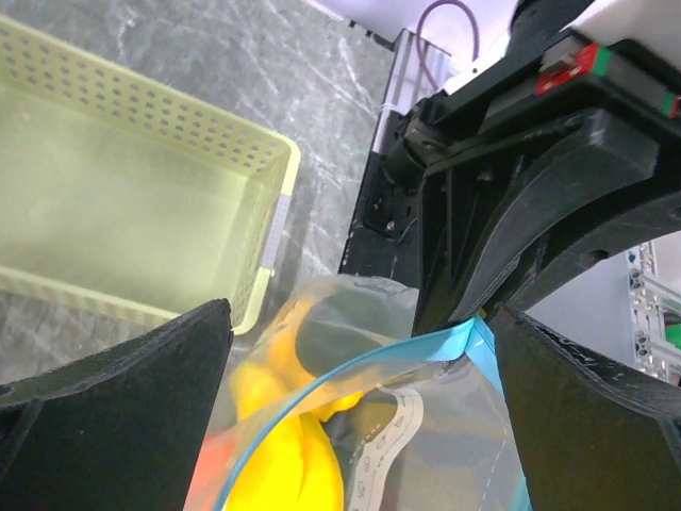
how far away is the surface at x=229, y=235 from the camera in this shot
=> 19.6 inches
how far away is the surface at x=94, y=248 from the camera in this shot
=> 17.4 inches
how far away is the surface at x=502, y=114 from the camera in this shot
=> 5.4 inches
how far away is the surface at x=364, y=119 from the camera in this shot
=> 25.2 inches
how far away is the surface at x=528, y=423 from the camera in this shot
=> 4.3 inches
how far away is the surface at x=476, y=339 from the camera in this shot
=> 6.7 inches
